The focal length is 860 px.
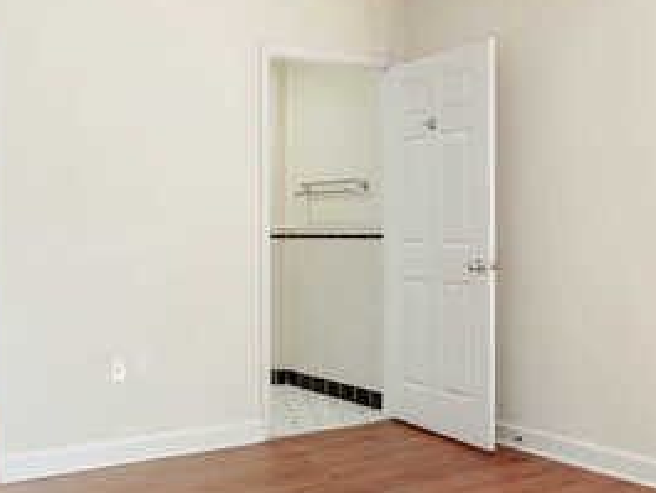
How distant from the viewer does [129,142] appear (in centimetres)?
411

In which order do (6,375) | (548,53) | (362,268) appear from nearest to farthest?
1. (6,375)
2. (548,53)
3. (362,268)

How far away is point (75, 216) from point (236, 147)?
97 centimetres

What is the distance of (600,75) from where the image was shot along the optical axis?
13.7ft

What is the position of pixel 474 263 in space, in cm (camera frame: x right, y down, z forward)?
(72, 9, 449)

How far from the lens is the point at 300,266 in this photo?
20.6 feet

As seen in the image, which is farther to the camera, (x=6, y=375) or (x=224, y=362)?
(x=224, y=362)

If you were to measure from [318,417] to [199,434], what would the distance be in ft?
3.47

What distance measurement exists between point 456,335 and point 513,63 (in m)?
1.43

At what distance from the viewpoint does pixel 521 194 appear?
4575 millimetres

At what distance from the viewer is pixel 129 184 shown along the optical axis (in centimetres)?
410

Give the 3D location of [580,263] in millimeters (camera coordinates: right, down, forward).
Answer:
(1185, 89, 4284)

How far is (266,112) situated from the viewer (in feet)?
15.0

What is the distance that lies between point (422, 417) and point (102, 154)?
2.28 meters

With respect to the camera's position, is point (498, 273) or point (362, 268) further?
point (362, 268)

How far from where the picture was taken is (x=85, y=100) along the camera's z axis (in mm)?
3964

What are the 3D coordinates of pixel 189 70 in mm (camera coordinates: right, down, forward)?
(-709, -885, 4317)

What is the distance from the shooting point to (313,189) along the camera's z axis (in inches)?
242

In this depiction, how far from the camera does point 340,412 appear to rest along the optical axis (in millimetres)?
5335

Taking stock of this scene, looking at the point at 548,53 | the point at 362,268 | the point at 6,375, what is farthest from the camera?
the point at 362,268

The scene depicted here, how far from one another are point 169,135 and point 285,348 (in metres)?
2.52

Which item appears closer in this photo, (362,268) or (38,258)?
(38,258)

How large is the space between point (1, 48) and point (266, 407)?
225 cm
